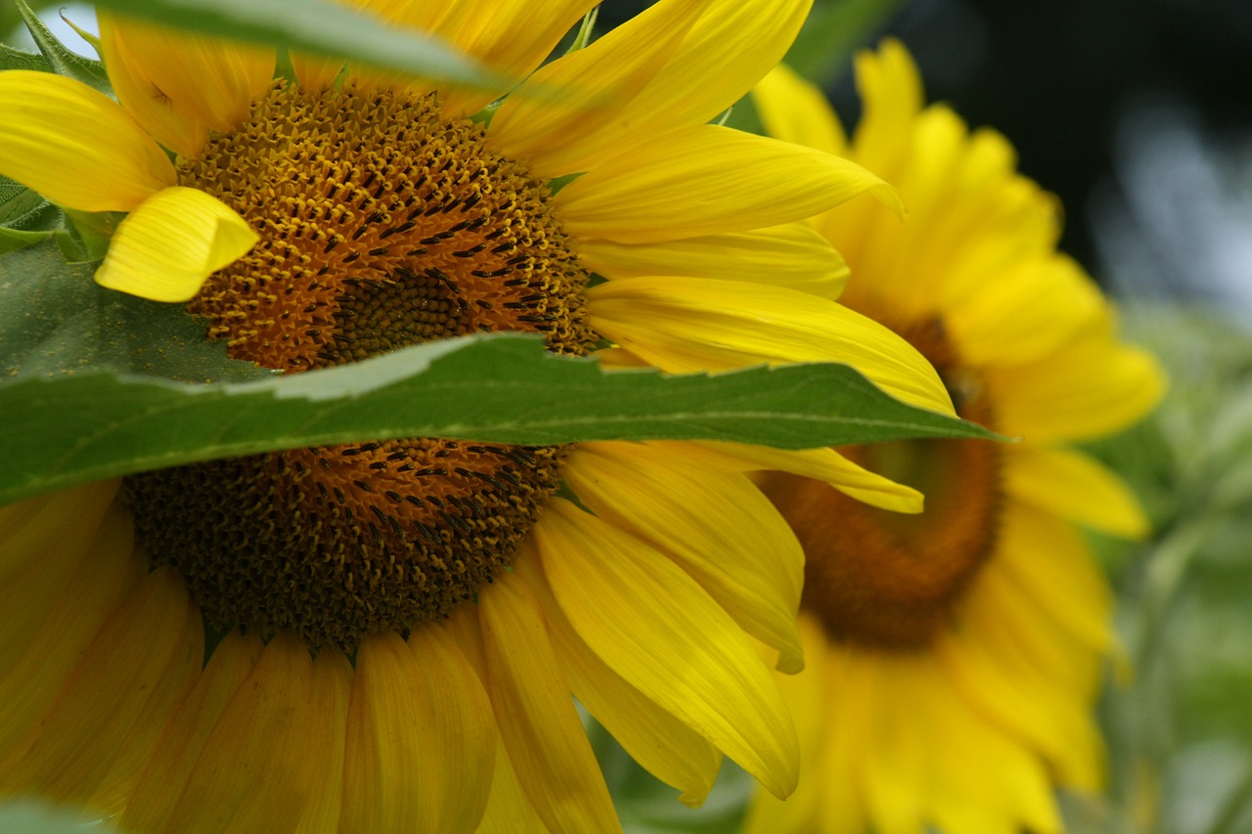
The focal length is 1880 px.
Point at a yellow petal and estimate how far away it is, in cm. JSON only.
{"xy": [756, 330], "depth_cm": 43.5}
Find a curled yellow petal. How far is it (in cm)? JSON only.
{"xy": [174, 245], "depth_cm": 36.1}
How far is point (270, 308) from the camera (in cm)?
40.3
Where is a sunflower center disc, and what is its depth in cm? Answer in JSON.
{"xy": [340, 299], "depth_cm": 42.3}
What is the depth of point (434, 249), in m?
0.433
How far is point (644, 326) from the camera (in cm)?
45.0
